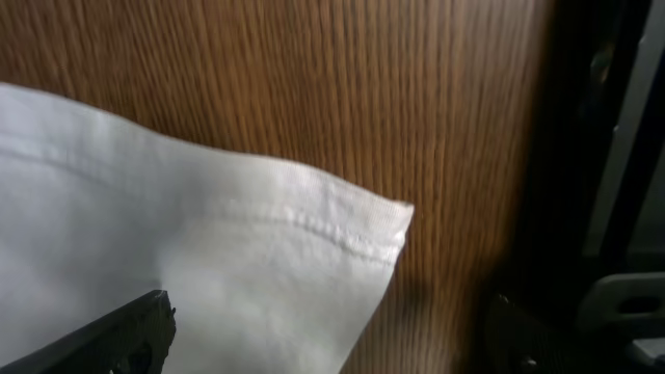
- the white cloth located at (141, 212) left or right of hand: left
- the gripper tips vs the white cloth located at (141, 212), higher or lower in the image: lower
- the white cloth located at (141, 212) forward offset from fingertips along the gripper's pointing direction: 21 mm
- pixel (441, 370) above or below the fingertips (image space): below
